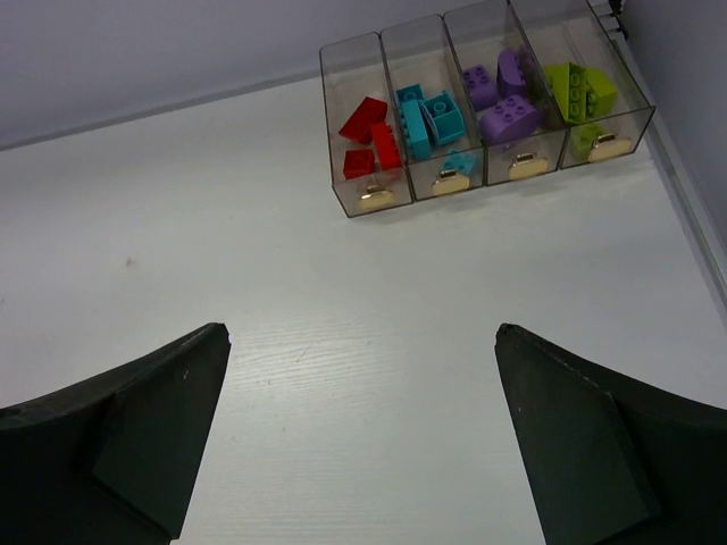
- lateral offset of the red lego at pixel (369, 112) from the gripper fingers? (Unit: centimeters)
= right: 0.9
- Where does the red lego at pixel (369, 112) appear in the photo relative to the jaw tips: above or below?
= above
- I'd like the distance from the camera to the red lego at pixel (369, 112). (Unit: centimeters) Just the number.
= 54.2
